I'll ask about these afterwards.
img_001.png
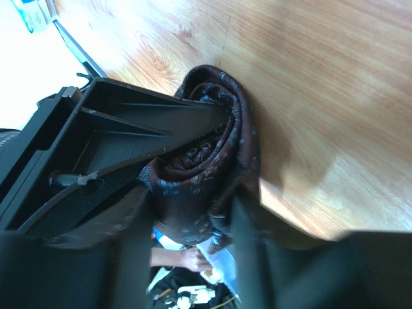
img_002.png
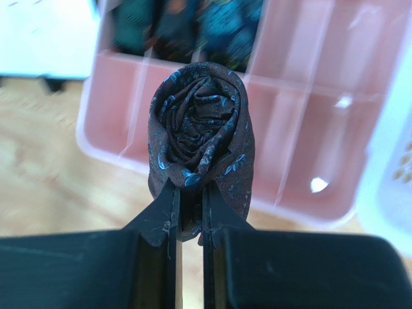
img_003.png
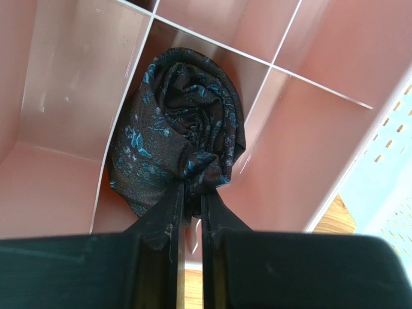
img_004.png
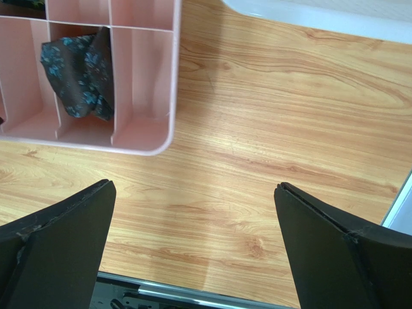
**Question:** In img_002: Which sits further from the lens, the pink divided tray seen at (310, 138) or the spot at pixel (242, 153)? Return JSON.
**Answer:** {"value": "pink divided tray seen at (310, 138)"}

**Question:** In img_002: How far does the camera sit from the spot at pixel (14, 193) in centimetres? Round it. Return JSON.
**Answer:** {"value_cm": 49}

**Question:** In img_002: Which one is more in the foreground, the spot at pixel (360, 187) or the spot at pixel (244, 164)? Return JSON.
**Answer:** {"value": "spot at pixel (244, 164)"}

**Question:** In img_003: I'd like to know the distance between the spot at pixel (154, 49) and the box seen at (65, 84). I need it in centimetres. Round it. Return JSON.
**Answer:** {"value_cm": 6}

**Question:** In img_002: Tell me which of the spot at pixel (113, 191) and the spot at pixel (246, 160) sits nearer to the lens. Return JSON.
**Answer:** {"value": "spot at pixel (246, 160)"}

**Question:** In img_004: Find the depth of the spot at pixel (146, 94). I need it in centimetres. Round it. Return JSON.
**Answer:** {"value_cm": 34}

